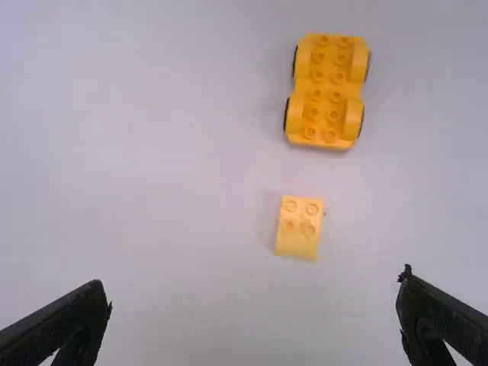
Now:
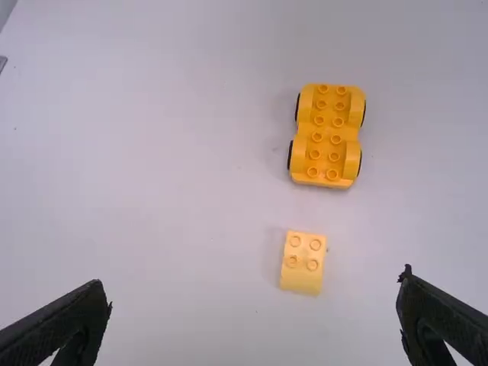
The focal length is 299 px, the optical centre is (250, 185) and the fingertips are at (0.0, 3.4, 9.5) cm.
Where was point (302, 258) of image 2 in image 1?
[299, 224]
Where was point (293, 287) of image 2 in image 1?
[288, 253]
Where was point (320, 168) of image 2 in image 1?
[318, 129]
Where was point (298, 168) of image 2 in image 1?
[295, 129]
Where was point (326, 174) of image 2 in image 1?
[325, 135]
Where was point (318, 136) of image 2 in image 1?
[316, 93]
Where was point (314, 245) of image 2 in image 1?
[311, 210]
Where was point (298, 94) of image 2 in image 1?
[295, 46]
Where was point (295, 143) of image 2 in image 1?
[292, 102]
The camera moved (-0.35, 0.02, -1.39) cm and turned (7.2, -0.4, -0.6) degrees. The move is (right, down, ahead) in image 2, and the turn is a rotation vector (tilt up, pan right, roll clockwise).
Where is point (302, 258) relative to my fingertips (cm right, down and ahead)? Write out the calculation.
Same point in image 1: (299, 224)
Lens distortion: small
With the camera's turn undone = (299, 224) rotated by (-7.2, 0.4, 0.6) degrees = (302, 264)
Disparity in y = 264 - 258 = 6 px, too small to triangulate
Depth ≈ 23.3 cm
Right of the camera = (x - centre x) × depth / focal length = (302 - 250) × 23.3 / 299 = 4.1 cm
Down from the camera = (y - centre y) × depth / focal length = (258 - 185) × 23.3 / 299 = 5.7 cm
Offset = (right, down, depth) - fingertips = (4.1, 5.7, 23.3) - (0.0, 3.4, 9.5) = (4.1, 2.3, 13.8) cm
Would closing now pinch that exact spot? no
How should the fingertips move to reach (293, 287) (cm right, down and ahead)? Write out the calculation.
Same point in image 1: (288, 253)
Lens distortion: small
With the camera's turn undone = (288, 253) rotated by (-7.2, 0.4, 0.6) degrees = (291, 294)
Disparity in y = 294 - 287 = 7 px, too small to triangulate
Depth ≈ 23.5 cm
Right of the camera = (x - centre x) × depth / focal length = (293 - 250) × 23.5 / 299 = 3.4 cm
Down from the camera = (y - centre y) × depth / focal length = (287 - 185) × 23.5 / 299 = 8.0 cm
Offset = (right, down, depth) - fingertips = (3.4, 8.0, 23.5) - (0.0, 3.4, 9.5) = (3.4, 4.6, 14.0) cm
Would closing now pinch that exact spot? no
